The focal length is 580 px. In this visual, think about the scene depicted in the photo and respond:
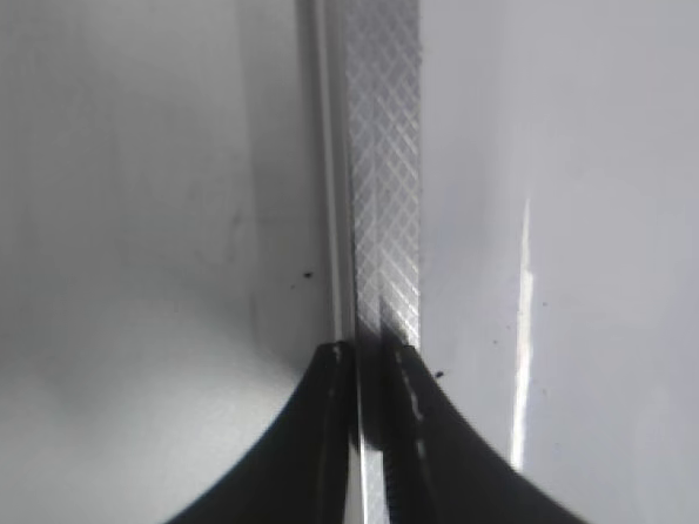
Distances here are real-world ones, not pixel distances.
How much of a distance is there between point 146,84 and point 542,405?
0.108 metres

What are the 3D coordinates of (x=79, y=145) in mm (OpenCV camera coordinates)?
(-41, -18, 88)

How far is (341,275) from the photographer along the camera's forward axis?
0.109 m

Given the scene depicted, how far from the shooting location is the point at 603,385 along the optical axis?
140 mm

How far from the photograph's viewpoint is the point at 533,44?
0.350 ft

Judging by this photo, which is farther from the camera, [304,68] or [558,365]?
[558,365]

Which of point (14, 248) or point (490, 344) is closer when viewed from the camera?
point (14, 248)

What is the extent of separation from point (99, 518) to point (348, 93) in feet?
0.310

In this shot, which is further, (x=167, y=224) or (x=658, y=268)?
(x=658, y=268)

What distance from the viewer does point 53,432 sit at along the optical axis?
0.107 m

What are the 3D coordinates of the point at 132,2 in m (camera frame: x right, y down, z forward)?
(-0.032, -0.038, 0.084)

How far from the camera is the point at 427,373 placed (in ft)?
0.339

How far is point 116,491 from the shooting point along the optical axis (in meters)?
0.116

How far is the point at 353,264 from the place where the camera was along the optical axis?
10.4cm

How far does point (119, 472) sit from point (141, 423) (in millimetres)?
12

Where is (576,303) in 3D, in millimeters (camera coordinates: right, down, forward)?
(50, 9, 129)

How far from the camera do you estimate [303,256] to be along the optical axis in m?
0.107

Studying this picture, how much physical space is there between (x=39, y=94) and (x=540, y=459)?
0.434 feet

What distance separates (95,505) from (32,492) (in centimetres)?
1.2

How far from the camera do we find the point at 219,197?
98 millimetres
